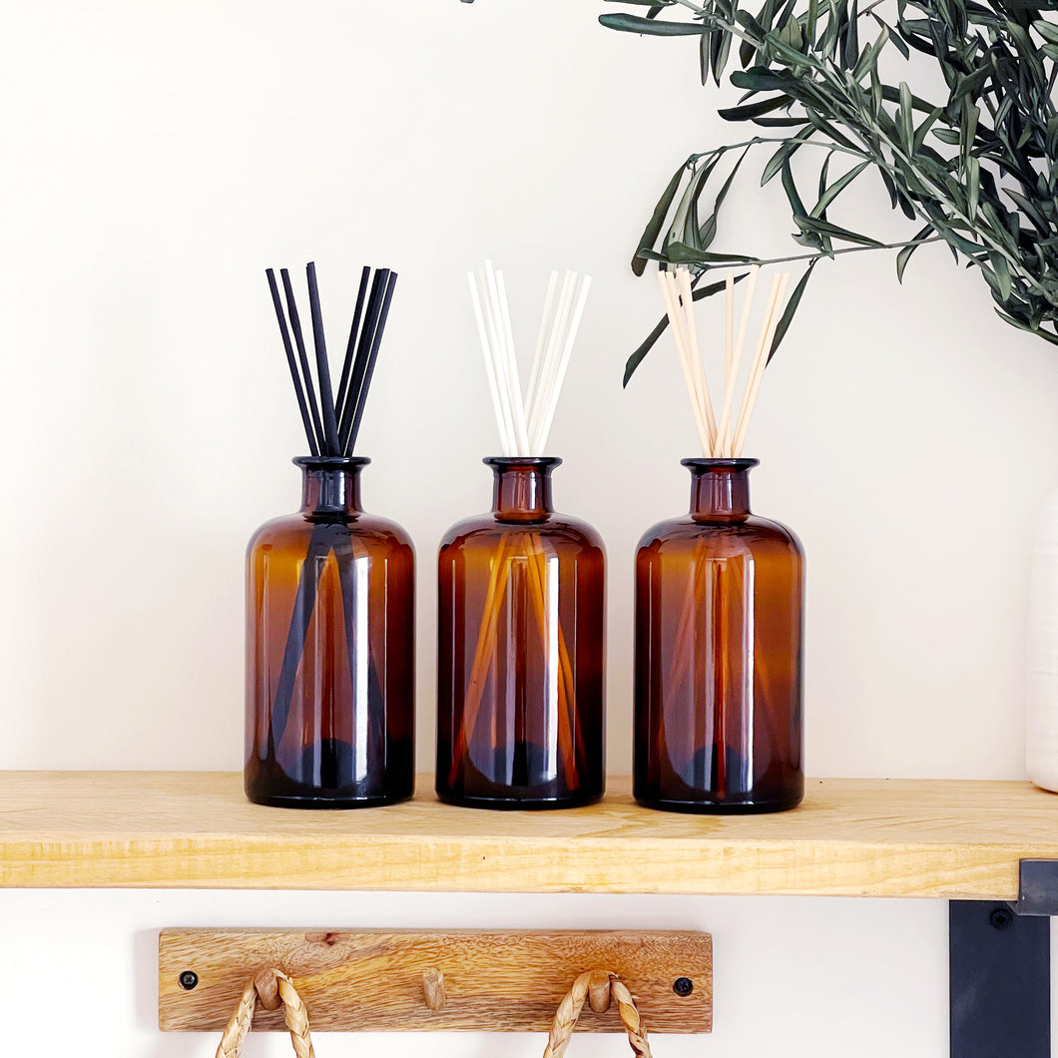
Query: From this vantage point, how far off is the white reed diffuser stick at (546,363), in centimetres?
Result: 86.4
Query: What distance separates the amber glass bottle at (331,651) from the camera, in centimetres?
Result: 85.1
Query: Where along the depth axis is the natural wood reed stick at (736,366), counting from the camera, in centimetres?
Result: 85.8
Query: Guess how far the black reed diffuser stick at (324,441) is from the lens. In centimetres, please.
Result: 86.9
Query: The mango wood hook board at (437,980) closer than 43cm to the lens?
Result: no
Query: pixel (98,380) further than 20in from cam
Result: yes
